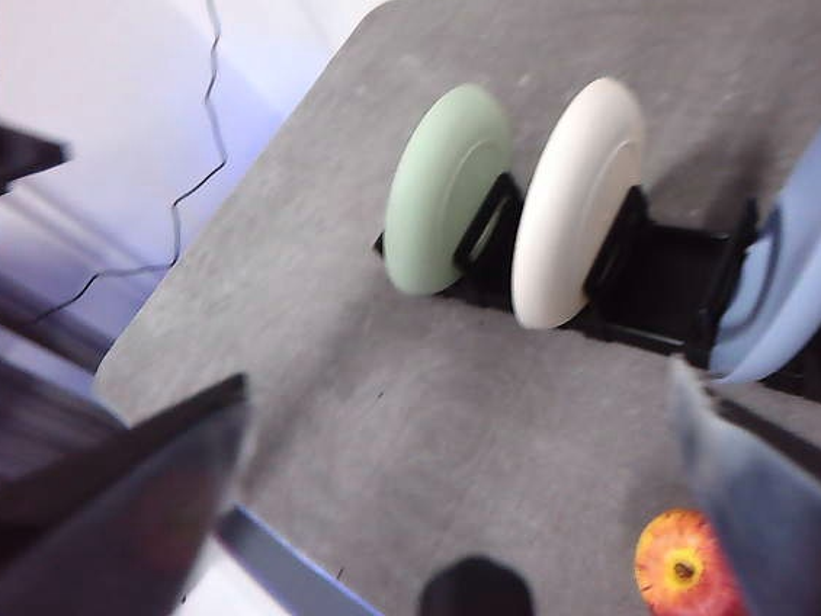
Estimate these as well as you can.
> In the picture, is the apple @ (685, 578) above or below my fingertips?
The apple @ (685, 578) appears below the fingertips in the picture.
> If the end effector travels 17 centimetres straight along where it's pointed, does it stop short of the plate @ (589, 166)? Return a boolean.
True
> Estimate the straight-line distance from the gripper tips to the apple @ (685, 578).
My estimate: 8.2 centimetres.
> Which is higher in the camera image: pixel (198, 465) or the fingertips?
In the camera image, the fingertips appear higher than pixel (198, 465).
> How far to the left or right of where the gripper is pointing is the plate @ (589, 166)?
8.1 centimetres right or so.
